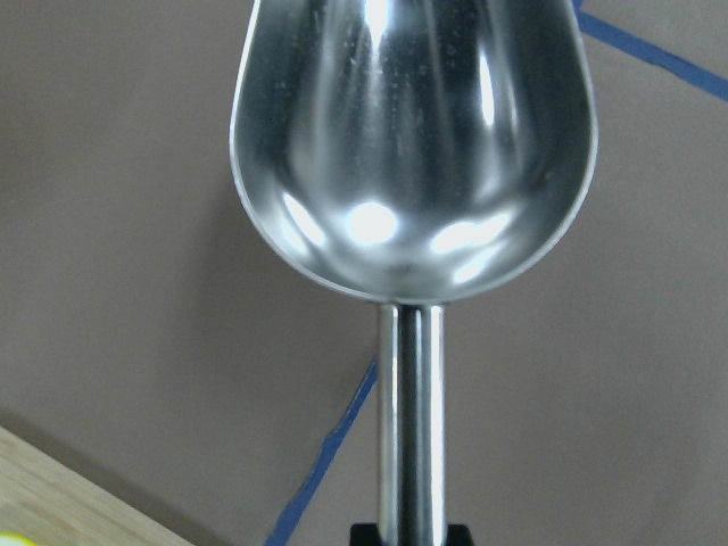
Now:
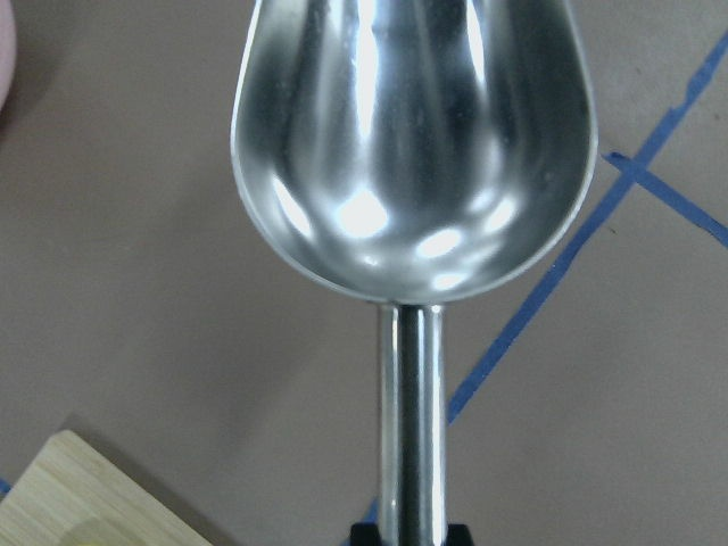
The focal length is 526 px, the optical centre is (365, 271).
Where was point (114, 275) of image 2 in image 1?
[3, 235]
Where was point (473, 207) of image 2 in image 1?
moved
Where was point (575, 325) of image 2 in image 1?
hidden
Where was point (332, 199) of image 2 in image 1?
moved
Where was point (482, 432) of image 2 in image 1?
hidden
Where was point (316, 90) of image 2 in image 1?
moved
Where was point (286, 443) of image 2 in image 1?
[219, 391]
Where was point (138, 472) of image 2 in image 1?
[60, 451]
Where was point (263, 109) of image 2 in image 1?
moved
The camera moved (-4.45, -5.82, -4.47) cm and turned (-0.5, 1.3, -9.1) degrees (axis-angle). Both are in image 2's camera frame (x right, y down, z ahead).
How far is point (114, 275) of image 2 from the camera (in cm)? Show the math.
Same point in image 1: (3, 235)
Lens distortion: small
Corrected for the turn = (3, 235) rotated by (0.5, -1.3, 9.1) degrees = (-4, 171)
Disparity in x = -4 - 114 = -118 px
Pixels from centre = -4 - 365 = -369 px
Depth = (focal length · move right - pixels from centre · move ahead) / disparity = (526 · (-4.45) - (-369) · (-4.47)) / (-118) = (-2340.7 - 1649.43) / (-118) = -3990.13 / (-118) = 33.8 cm
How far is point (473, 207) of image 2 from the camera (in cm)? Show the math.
Same point in image 1: it moved, so can't triangulate
Depth ≈ 14.9 cm
